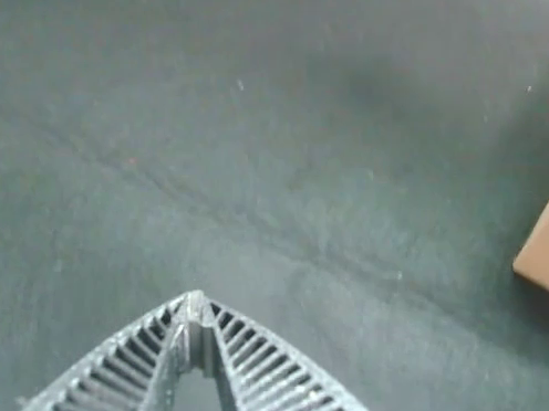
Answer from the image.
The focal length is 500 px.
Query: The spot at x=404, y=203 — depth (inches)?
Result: 9 in.
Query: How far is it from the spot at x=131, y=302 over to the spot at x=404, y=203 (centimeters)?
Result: 13 cm.
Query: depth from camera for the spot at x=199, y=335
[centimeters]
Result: 12 cm.
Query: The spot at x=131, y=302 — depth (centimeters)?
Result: 19 cm.
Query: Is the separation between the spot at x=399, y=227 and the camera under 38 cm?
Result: Yes.
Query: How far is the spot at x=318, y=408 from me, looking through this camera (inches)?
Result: 3 in.
